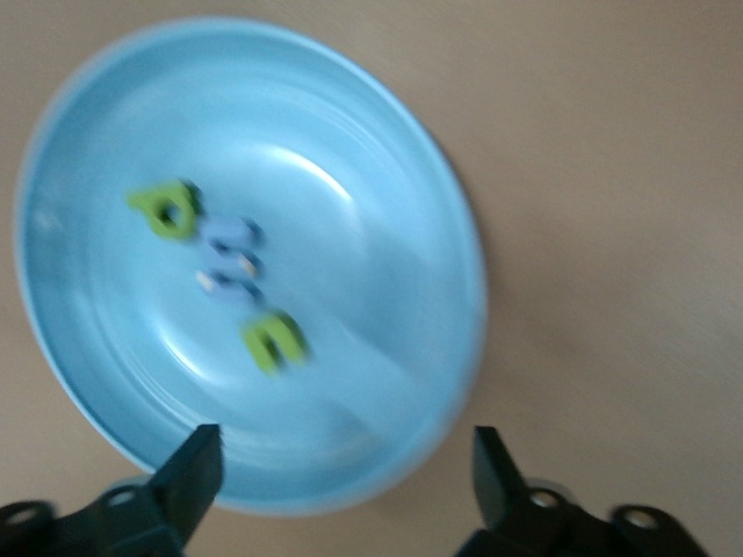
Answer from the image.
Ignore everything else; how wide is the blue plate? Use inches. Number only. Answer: 7.9
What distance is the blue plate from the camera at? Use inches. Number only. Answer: 6.8
